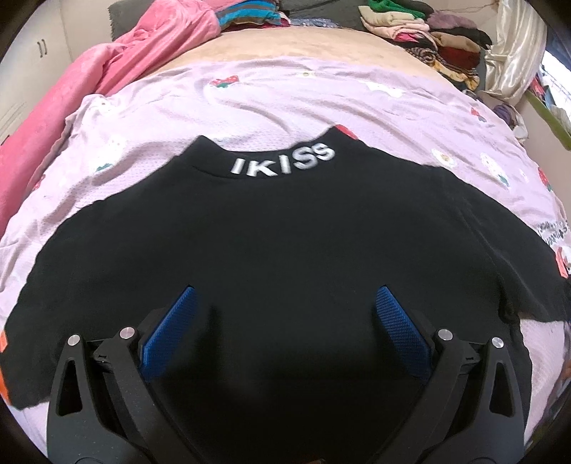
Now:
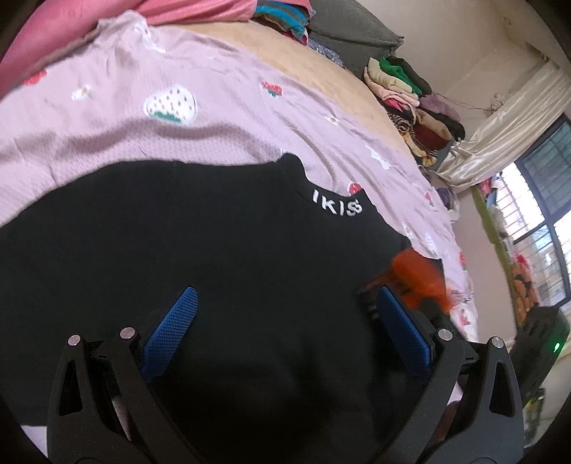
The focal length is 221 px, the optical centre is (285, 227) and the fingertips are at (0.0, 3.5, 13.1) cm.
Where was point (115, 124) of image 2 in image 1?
[64, 195]
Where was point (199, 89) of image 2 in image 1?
[133, 127]
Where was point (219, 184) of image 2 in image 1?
[122, 205]
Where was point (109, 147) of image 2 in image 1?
[69, 211]
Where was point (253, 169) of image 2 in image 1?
[156, 174]
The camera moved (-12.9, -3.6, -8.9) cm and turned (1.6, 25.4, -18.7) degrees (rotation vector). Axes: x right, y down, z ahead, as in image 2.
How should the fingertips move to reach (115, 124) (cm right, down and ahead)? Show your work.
In image 1: (64, 195)
Lens distortion: too large to triangulate
Depth by eye: about 12.8 cm
Right of the camera: about -14.2 cm
Down from the camera: about -8.7 cm
From the fingertips = (right, down, depth) - fingertips = (-14.2, -8.7, 12.8) - (0.0, 3.5, 13.1) = (-14.2, -12.2, -0.3) cm
Between the fingers? no
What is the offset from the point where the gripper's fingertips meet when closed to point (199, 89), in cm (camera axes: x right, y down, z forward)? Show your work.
In image 1: (133, 127)
Lens distortion: too large to triangulate
Depth by eye: about 22.0 cm
Right of the camera: about -10.7 cm
Down from the camera: about -17.2 cm
From the fingertips = (right, down, depth) - fingertips = (-10.7, -17.2, 22.0) - (0.0, 3.5, 13.1) = (-10.7, -20.7, 8.9) cm
Between the fingers? no
